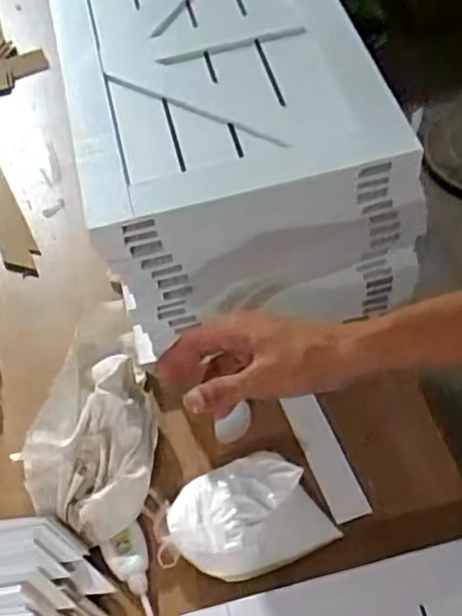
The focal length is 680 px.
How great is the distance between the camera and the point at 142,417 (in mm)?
667

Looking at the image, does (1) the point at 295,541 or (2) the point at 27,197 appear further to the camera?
(2) the point at 27,197

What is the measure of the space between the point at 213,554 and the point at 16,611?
17.7 centimetres

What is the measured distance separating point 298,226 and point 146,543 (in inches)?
12.73

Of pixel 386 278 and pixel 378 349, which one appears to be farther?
pixel 386 278

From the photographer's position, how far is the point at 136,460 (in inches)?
25.25

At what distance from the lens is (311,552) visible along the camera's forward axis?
63.2 cm

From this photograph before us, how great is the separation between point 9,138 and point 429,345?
742 mm

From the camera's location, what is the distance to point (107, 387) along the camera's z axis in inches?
25.98

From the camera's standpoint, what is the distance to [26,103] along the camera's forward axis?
1.05m

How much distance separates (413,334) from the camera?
502 mm

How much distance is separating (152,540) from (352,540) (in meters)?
0.19

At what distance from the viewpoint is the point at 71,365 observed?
0.72 metres

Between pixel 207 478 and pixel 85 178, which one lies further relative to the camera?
pixel 207 478

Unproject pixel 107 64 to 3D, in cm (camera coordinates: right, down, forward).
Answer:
(-11.8, -23.0, 65.7)

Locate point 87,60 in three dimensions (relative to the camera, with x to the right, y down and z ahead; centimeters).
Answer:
(-13.6, -23.3, 65.1)

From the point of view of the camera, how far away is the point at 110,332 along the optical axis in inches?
30.42

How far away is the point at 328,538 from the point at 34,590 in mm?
267

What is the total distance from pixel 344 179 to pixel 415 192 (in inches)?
3.02

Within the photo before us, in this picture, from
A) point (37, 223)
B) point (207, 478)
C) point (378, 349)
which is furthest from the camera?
point (37, 223)

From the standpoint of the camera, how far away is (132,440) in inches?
25.46

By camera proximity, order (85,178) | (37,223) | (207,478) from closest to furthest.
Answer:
(85,178) < (207,478) < (37,223)

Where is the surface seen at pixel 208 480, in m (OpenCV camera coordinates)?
(-0.021, 0.162, 0.636)
